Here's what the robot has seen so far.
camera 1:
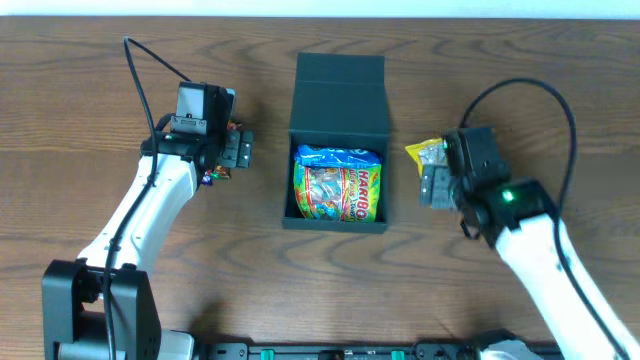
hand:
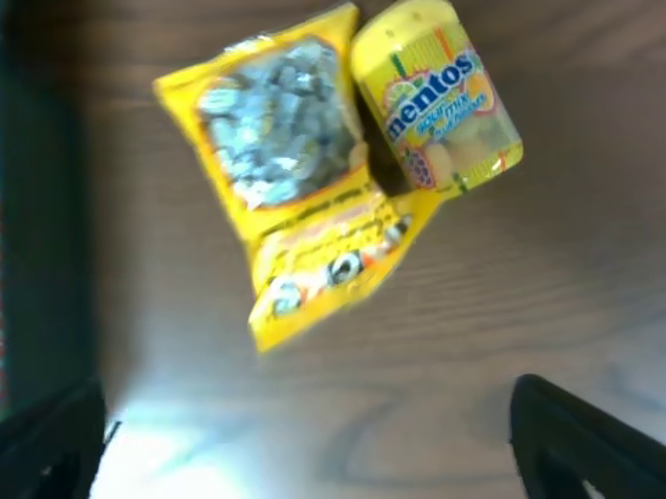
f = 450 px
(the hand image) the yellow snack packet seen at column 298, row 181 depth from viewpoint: 21.3 cm.
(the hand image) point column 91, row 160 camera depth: 23.7 cm.
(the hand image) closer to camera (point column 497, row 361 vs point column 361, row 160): Point column 361, row 160.
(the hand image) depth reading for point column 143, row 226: 24.0 cm.
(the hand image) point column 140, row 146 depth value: 24.1 cm.
